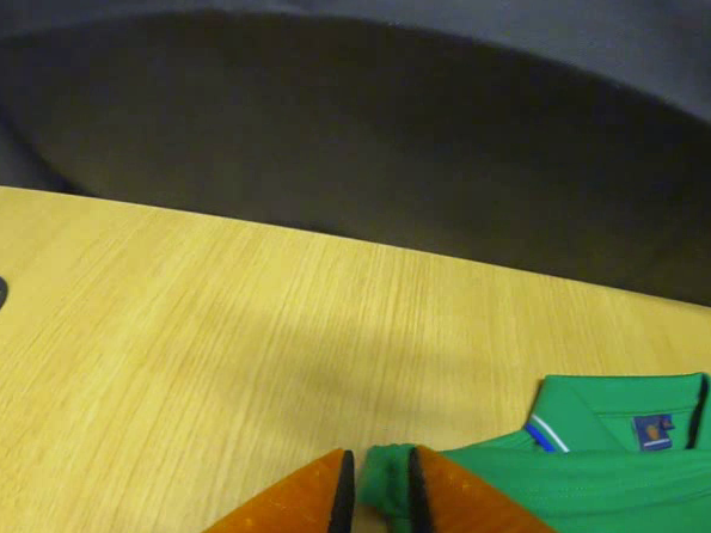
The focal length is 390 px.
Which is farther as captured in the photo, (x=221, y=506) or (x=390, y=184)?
(x=390, y=184)

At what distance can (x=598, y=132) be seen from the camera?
156 millimetres

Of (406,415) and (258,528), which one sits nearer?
(258,528)

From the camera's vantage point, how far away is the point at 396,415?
6.62 inches

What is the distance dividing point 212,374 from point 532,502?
0.167 metres

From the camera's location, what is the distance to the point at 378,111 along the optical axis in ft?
0.576

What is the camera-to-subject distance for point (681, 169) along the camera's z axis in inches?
6.10

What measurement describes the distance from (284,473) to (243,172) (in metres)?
0.186

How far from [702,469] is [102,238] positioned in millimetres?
432

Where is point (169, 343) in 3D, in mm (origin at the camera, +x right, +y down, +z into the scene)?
(-103, 46, 188)

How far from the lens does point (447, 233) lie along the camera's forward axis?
0.759 ft

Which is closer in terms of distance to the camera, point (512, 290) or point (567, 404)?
point (567, 404)

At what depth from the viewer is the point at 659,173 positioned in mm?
162

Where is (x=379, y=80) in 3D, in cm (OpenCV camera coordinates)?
(0.8, -10.0, 16.2)

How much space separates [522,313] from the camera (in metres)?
0.218

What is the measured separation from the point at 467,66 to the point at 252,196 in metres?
0.155

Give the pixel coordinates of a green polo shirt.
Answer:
(678, 525)

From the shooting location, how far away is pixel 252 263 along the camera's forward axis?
0.234 metres

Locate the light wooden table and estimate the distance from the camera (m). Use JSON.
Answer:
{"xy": [152, 375], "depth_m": 0.172}
